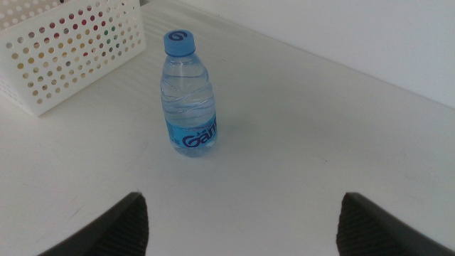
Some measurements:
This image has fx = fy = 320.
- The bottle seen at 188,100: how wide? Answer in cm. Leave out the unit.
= 6
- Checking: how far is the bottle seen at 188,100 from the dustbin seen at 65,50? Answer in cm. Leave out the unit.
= 24
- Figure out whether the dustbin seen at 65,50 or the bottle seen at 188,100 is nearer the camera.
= bottle
